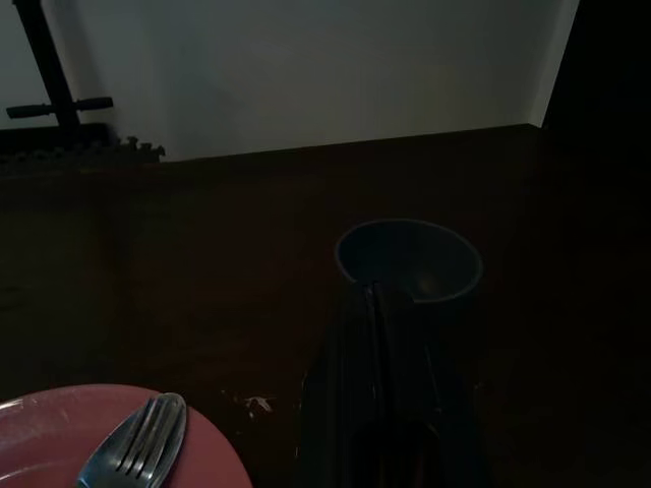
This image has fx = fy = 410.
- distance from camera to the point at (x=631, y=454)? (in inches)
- 8.5 in
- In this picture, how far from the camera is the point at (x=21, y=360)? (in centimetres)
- 25.9 cm
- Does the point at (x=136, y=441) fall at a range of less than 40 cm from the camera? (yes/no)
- yes
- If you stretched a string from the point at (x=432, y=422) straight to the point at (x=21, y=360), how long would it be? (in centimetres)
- 29.0 cm
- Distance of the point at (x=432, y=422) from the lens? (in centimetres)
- 6.3 cm
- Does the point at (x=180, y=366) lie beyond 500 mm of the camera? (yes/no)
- no
